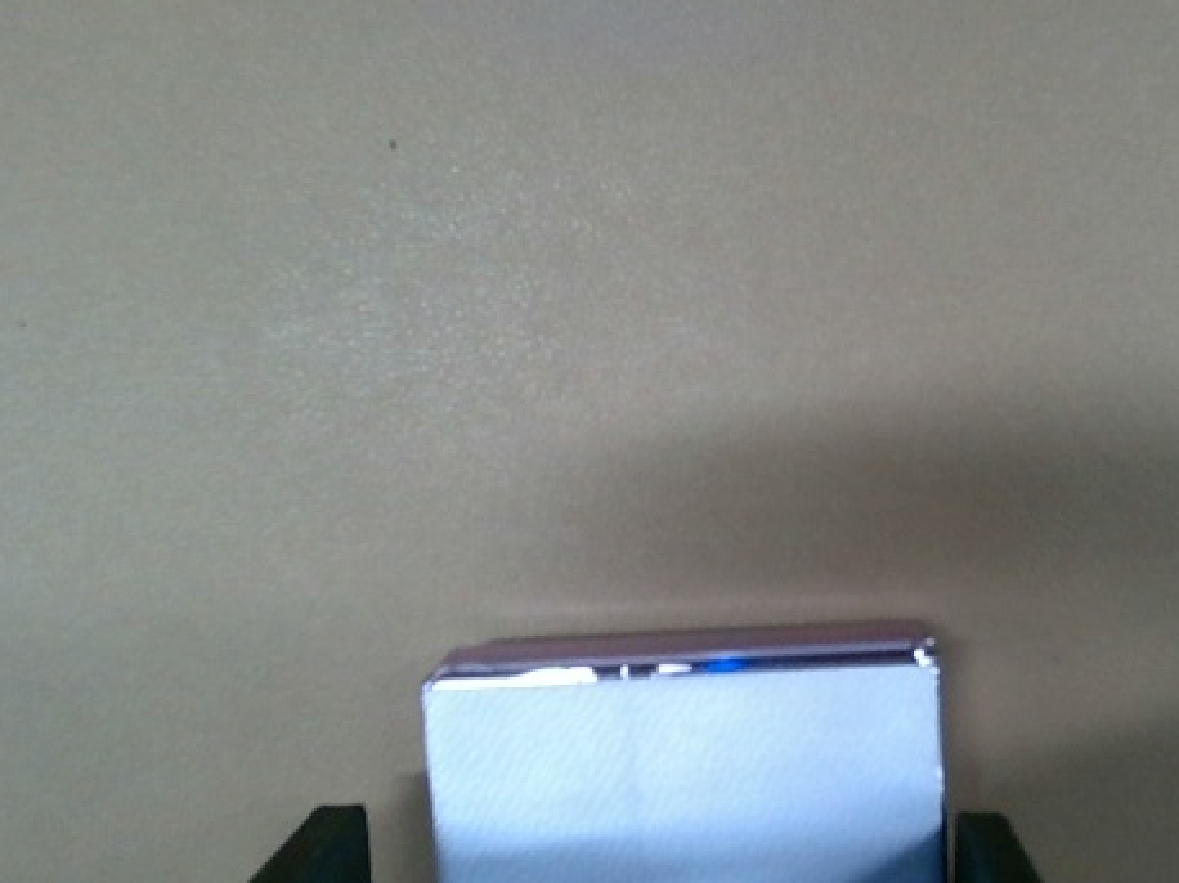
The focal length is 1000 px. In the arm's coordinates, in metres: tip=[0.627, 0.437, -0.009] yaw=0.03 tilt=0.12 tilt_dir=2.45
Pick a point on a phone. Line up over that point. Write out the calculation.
Phone: pixel (680, 845)
Going straight down, the gripper lands at: (672, 837)
Gap right in the picture ~ 0.004 m
Gap up in the picture ~ 0.006 m
Picture right, in the arm's axes = (cos(yaw), sin(yaw)) = (cos(0.03), sin(0.03)) = (1.000, 0.030)
Picture up, in the arm's axes = (-sin(yaw), cos(yaw)) = (-0.030, 1.000)
Move = gap right * picture right + gap up * picture up = 0.004 * (1.000, 0.030) + 0.006 * (-0.030, 1.000) = (0.004, 0.006) m
Target = tip + move = (0.627, 0.437) + (0.004, 0.006) = (0.631, 0.443) m
Distance to move = sqrt(0.004**2 + 0.006**2) = 0.007 m
Lined up already (within 0.02 m)? 0.007 < 0.02, so yes
